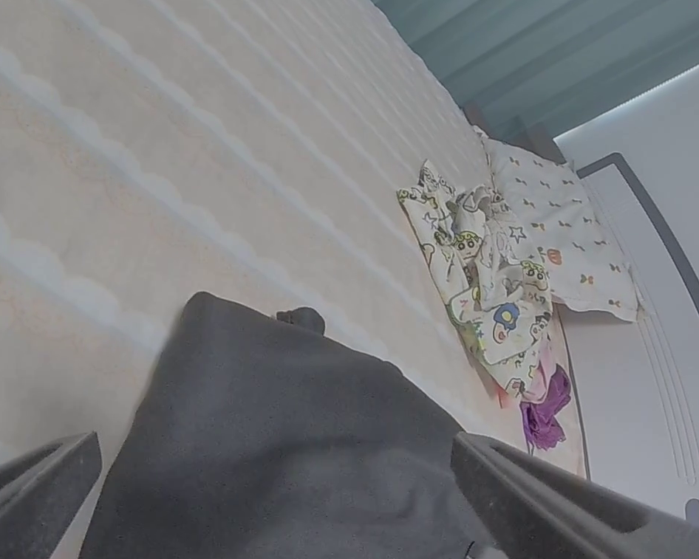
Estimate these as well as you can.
From the camera's point of view, which is nearer: the spot at pixel 184,233 or the spot at pixel 147,410? the spot at pixel 147,410
From the camera's point of view, which is nearer: the spot at pixel 361,46 or the spot at pixel 282,282? the spot at pixel 282,282
From the camera's point of view, which is nearer: the spot at pixel 30,232 or the spot at pixel 223,275? the spot at pixel 30,232
Along the viewing direction, how far away is the spot at pixel 50,251? 5.1 inches
